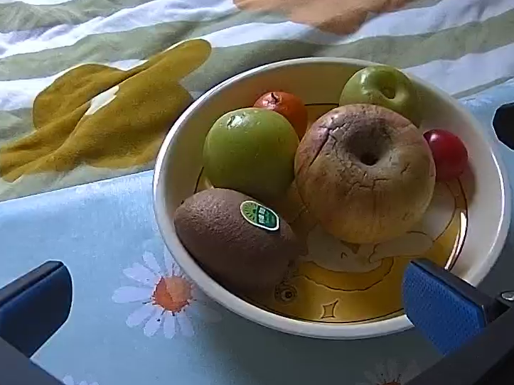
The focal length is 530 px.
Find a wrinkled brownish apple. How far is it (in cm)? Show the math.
Pixel: (365, 164)
Edges: (295, 174), (434, 174)
Apparent span = 434 − 295 = 139 px
Physical span ≈ 6.9 cm
Distance = focal length × physical span / apparent span = 530 × 6.9 / 139 = 26.3 cm
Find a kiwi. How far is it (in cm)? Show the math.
Pixel: (246, 257)
Edges: (185, 200), (284, 276)
Apparent span = √((284 − 185)² + (276 − 200)²) = 125 px
Physical span ≈ 6.0 cm
Distance = focal length × physical span / apparent span = 530 × 6.0 / 125 = 25.4 cm
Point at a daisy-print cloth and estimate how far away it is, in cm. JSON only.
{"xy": [143, 341], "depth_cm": 25.5}
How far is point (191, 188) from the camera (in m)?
0.302
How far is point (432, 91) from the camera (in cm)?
31.9
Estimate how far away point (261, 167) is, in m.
0.273
